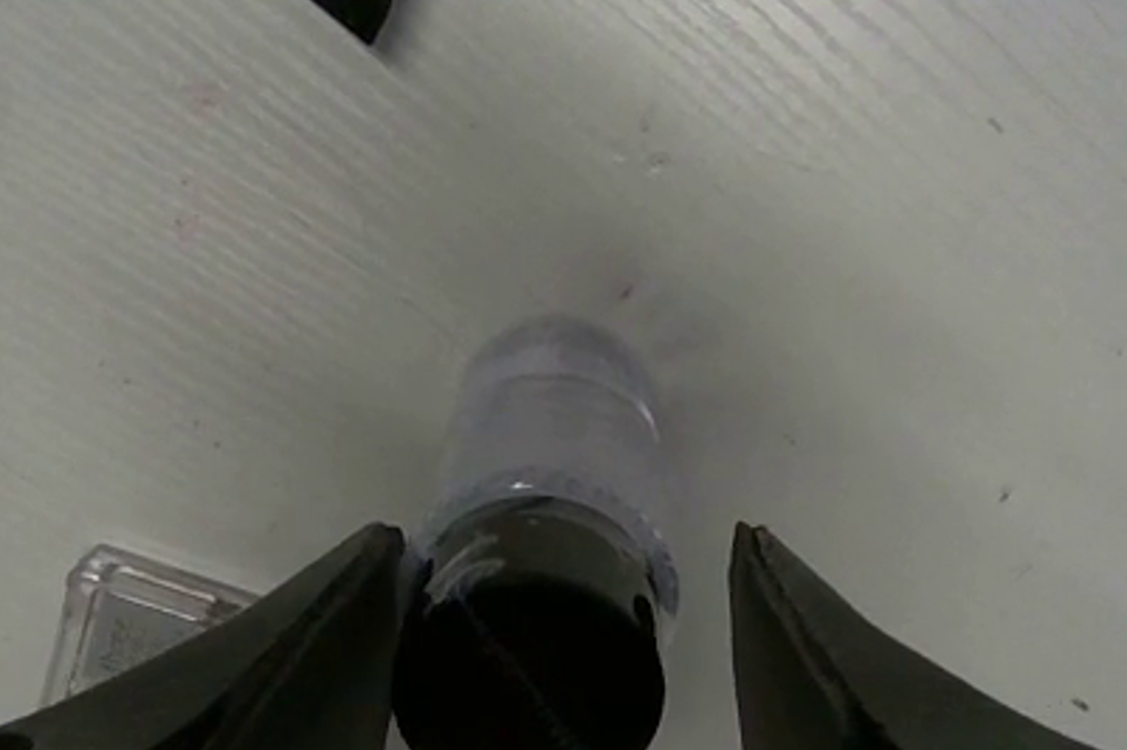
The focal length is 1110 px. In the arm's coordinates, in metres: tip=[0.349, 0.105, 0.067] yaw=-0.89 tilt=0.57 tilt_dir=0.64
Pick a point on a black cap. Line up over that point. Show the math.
Black cap: at (533, 596)
Going straight down, the gripper lands at: (565, 551)
Offset right in the image ≈ -0.002 m
Offset up in the image ≈ 0.010 m (measured parallel to the ground, though from here the point appears below the landing spot)
Image right, in the arm's axes = (cos(yaw), sin(yaw)) = (cos(-0.89), sin(-0.89)) = (0.629, -0.777)
Image up, in the arm's axes = (-sin(yaw), cos(yaw)) = (0.777, 0.629)
Move = offset right * image right + offset up * image up = -0.002 * (0.629, -0.777) + 0.010 * (0.777, 0.629) = (0.007, 0.008) m
Target = tip + move = (0.349, 0.105) + (0.007, 0.008) = (0.356, 0.113) m
Length of the move = sqrt(0.007^2 + 0.008^2) = 0.011 m
Lined up to begin with (within 0.02 m)? 0.011 < 0.02, so yes
